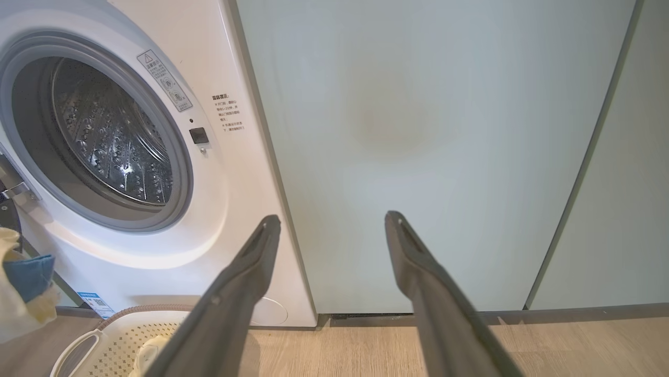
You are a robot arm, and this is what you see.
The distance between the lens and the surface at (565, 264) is 42.4 cm.
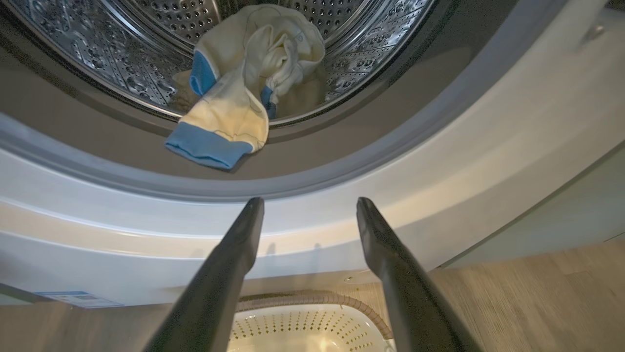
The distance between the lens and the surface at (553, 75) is 13.1 cm.
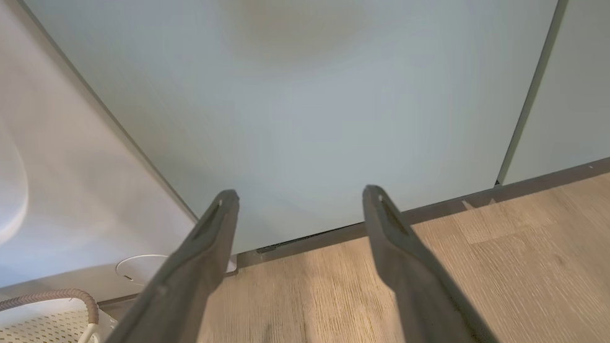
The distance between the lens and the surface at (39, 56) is 21.9 cm.
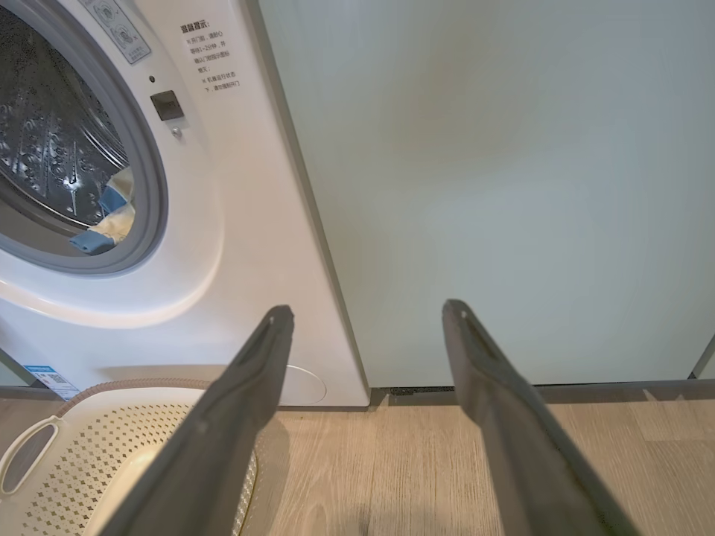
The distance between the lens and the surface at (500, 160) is 29.3 cm.
